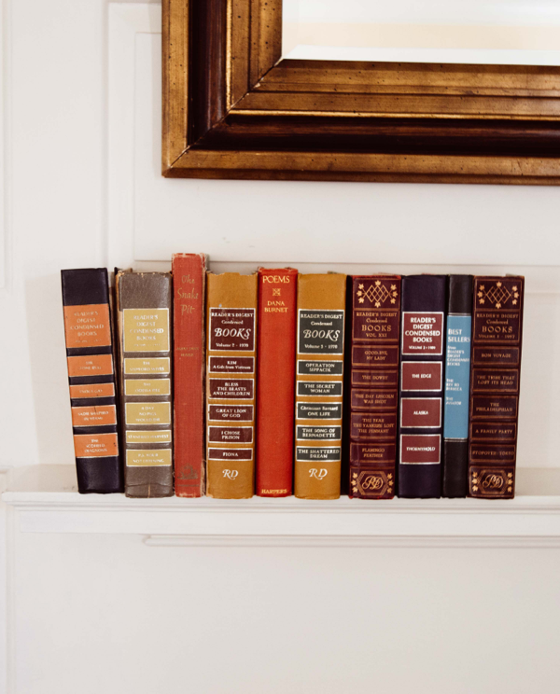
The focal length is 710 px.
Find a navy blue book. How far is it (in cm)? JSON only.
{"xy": [457, 385], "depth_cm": 61.2}
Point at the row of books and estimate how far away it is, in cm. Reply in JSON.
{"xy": [293, 384], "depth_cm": 60.9}
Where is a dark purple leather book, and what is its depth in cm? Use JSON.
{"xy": [421, 385], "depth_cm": 60.8}
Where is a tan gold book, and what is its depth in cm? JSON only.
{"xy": [318, 385], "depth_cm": 60.2}
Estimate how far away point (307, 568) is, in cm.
74.5
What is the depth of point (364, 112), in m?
0.67
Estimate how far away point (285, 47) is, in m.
0.67
